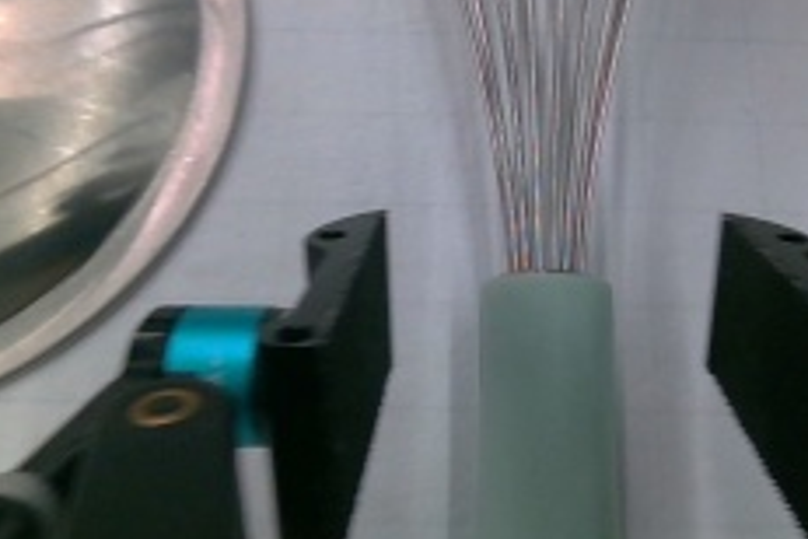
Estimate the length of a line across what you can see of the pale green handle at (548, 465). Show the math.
Actual size ≈ 2.2 cm
Opposite edges: (480, 465), (620, 465)
Size in pixels = 620 − 480 = 140 px
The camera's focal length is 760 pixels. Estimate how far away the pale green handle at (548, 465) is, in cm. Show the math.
Depth = focal length × actual size / size in pixels = 760 × 2.2 / 140 = 11.9 cm
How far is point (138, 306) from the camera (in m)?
0.14
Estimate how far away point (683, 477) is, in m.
0.14
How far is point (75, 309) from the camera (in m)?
0.14
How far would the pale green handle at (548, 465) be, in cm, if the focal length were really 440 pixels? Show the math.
Depth = focal length × actual size / size in pixels = 440 × 2.2 / 140 = 6.9 cm
